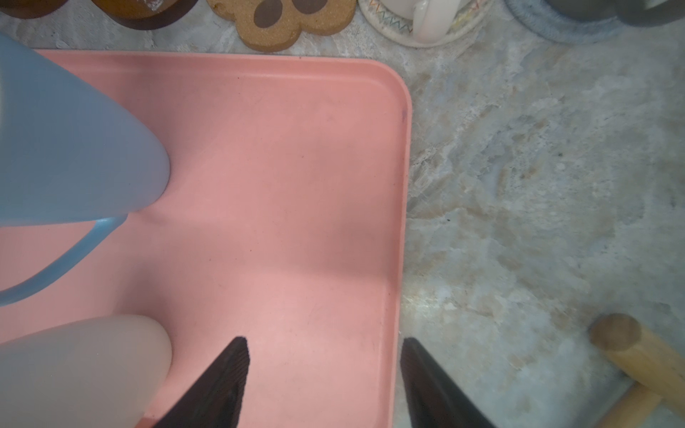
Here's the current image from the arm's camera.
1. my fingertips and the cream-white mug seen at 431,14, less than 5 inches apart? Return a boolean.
False
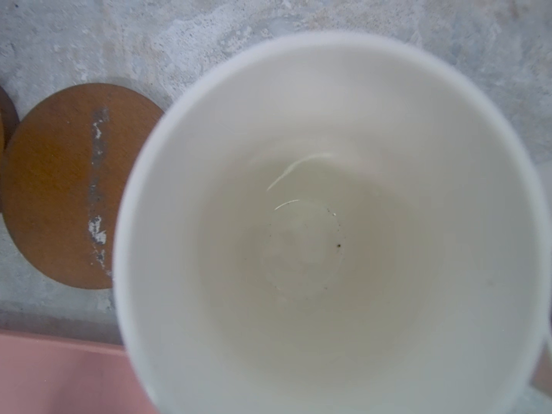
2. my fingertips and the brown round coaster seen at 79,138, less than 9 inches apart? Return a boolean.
True
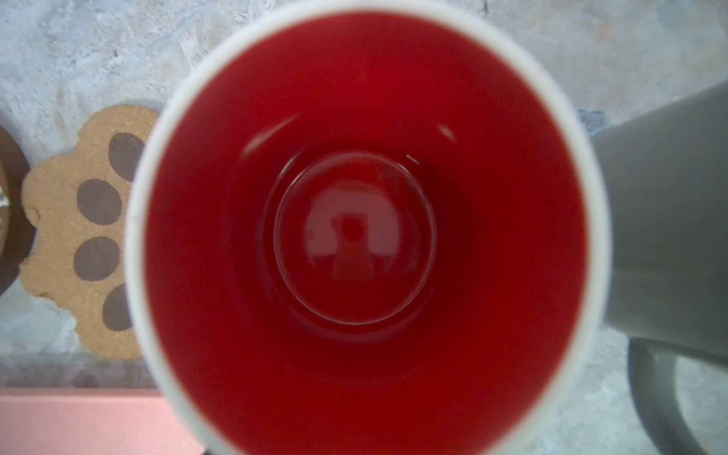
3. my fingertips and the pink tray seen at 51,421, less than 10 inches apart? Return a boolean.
True
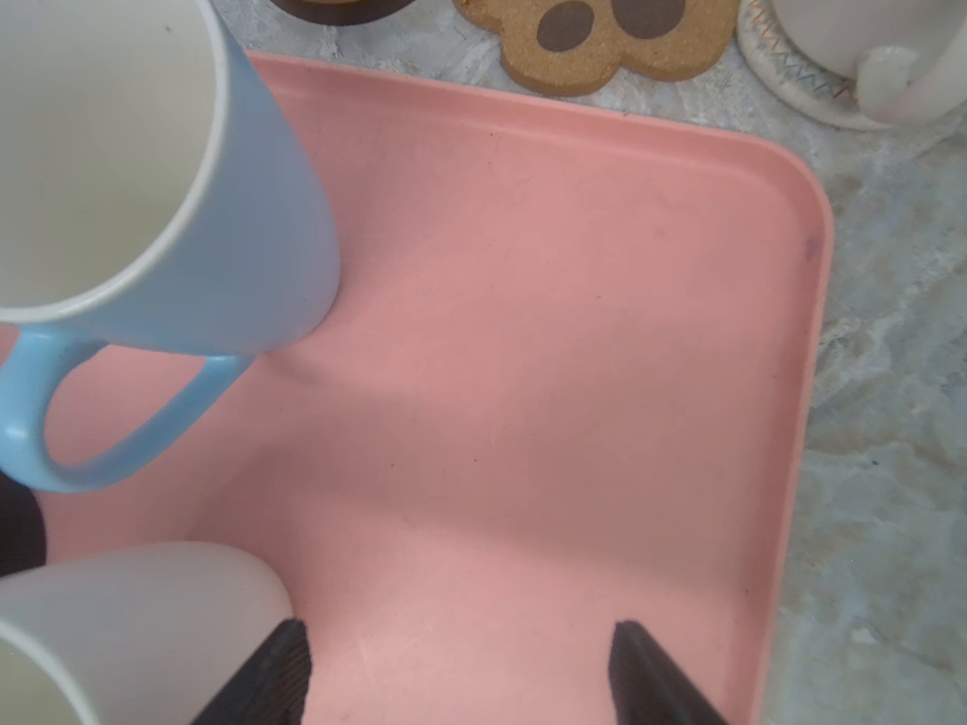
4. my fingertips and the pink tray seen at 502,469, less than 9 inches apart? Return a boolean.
True
